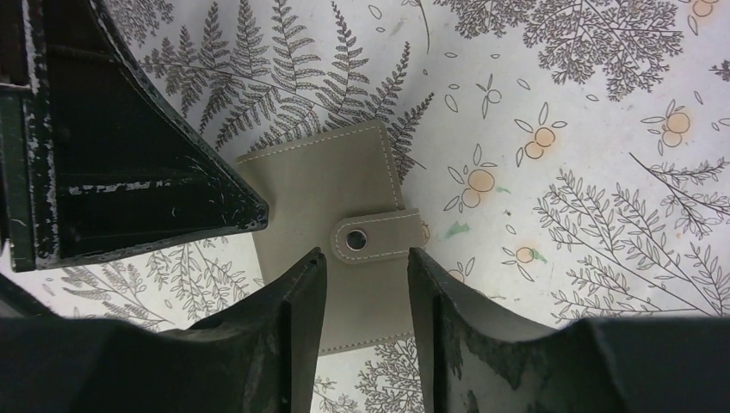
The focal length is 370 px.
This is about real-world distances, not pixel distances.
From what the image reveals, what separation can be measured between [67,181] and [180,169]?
0.110 ft

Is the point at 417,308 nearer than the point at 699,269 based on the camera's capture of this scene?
Yes

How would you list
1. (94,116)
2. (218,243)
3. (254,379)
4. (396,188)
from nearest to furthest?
(254,379)
(94,116)
(396,188)
(218,243)

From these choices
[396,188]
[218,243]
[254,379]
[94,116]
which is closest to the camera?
[254,379]

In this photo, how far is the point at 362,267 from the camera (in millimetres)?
178

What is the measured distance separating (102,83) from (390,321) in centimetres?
14.7

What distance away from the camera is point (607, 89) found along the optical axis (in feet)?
0.58

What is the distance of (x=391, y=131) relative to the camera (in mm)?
188

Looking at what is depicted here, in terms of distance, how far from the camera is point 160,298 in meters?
0.21

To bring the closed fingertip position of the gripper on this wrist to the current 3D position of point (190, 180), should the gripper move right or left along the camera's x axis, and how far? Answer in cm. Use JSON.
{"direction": "left", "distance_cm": 6.5}

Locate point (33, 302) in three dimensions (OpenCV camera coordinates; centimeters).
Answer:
(-19.8, 5.4, 21.7)

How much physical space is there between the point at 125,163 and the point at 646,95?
0.22m

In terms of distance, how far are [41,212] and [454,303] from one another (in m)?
0.11

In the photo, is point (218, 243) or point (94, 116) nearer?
point (94, 116)

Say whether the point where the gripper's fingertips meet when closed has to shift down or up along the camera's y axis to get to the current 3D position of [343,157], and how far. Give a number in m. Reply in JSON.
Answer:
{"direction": "up", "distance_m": 0.044}

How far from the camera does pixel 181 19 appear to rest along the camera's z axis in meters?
0.20

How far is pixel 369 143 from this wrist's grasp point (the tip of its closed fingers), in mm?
57

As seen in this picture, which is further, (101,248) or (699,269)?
(699,269)

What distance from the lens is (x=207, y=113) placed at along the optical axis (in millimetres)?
197

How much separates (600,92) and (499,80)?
48mm

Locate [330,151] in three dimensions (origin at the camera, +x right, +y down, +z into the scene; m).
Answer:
(-0.018, -0.028, 0.179)

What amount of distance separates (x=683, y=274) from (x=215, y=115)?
24.7 cm

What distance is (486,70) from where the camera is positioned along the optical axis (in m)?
0.18

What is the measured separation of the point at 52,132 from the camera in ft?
0.33

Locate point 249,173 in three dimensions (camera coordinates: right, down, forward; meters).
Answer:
(-0.058, -0.018, 0.180)

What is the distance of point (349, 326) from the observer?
7.17 inches

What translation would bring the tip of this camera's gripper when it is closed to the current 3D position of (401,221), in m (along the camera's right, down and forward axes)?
(0.016, -0.013, 0.023)
